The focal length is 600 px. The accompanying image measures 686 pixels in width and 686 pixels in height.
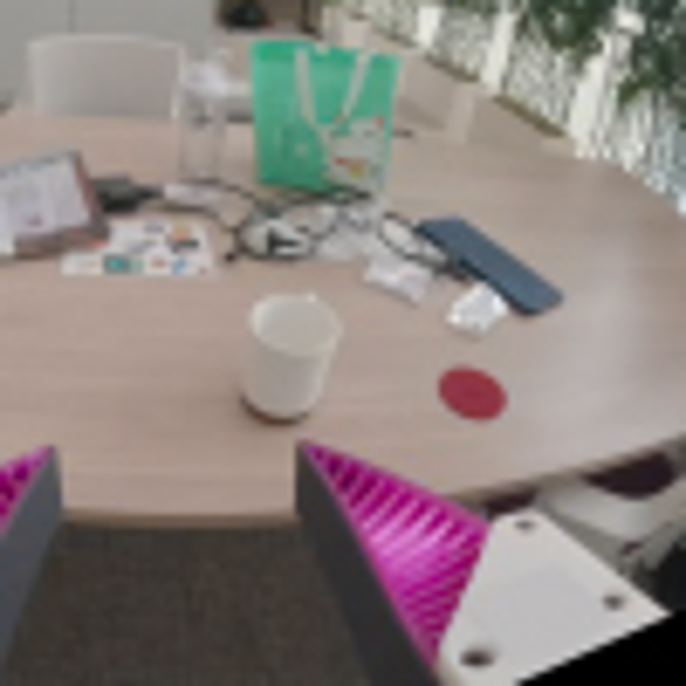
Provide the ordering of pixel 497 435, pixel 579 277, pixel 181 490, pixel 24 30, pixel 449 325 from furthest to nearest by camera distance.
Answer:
1. pixel 24 30
2. pixel 579 277
3. pixel 449 325
4. pixel 497 435
5. pixel 181 490

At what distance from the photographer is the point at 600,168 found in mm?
1601

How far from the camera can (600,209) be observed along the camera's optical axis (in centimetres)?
132.5

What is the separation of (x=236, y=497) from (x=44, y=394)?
8.94 inches

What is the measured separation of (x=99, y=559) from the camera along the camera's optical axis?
1.20m

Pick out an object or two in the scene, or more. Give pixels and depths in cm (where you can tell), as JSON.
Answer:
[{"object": "laptop", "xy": [30, 202], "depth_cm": 79.9}, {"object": "long oval wooden table", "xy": [106, 387], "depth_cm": 59.9}, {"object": "white cup", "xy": [291, 346]}]

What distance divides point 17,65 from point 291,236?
272.0cm

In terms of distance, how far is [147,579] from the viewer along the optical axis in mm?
1197

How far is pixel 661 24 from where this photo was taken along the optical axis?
7.847 ft

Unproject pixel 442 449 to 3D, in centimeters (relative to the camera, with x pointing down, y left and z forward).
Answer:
(11.7, -11.2, 64.5)

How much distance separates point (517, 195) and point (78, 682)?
4.458ft

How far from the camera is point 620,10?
2.65 m

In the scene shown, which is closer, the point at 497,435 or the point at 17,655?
the point at 497,435

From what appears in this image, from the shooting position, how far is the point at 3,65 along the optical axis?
2.61 m

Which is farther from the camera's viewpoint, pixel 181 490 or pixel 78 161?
pixel 78 161

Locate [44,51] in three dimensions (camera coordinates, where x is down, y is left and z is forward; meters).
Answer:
(-0.659, 0.664, 1.129)

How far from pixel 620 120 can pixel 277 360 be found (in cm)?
303.1

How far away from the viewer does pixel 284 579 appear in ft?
4.22
